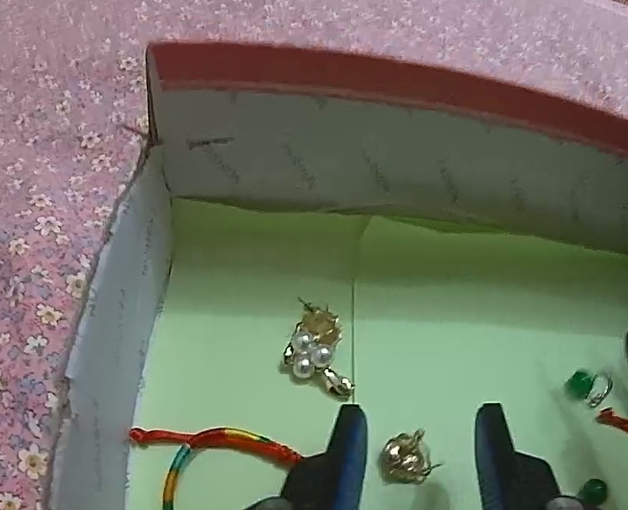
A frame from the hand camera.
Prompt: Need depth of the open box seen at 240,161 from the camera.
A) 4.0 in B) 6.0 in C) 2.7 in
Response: B) 6.0 in

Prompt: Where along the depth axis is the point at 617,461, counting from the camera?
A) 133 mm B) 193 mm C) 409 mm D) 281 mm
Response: A) 133 mm

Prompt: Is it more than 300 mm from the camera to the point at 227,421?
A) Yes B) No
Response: B) No

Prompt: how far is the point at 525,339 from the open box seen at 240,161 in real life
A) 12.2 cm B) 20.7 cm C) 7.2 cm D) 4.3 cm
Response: A) 12.2 cm

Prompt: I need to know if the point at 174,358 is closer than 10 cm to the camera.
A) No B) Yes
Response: A) No

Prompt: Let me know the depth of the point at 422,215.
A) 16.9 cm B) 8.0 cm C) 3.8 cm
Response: A) 16.9 cm

